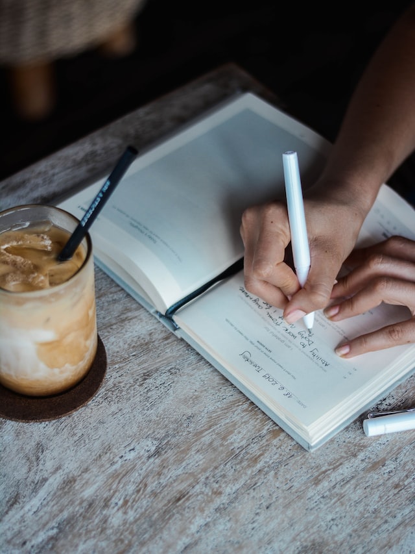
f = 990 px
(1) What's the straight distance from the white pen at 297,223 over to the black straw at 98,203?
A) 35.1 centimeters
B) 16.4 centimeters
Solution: B)
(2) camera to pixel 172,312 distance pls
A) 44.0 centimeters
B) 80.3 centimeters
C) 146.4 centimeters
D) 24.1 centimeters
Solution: B)
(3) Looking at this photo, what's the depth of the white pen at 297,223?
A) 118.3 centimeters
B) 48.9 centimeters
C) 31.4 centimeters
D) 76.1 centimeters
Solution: D)
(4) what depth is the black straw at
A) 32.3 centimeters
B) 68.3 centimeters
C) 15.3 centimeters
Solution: B)
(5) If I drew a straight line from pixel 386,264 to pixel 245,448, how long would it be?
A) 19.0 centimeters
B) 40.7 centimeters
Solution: A)
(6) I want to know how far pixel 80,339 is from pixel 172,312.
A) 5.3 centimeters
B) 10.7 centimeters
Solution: B)
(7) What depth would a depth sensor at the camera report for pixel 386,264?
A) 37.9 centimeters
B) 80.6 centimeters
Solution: B)
